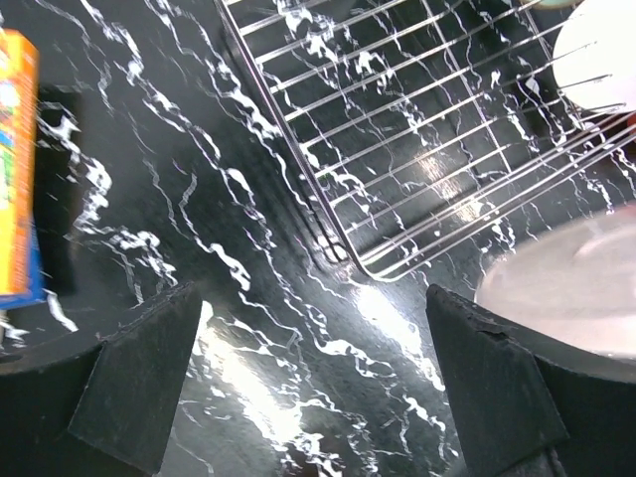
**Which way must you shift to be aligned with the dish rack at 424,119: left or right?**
Right.

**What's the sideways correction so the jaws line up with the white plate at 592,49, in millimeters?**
Right by 269 millimetres.

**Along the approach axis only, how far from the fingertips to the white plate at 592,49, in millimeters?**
310 millimetres.

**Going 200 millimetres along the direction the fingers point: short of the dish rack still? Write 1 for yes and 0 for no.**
1

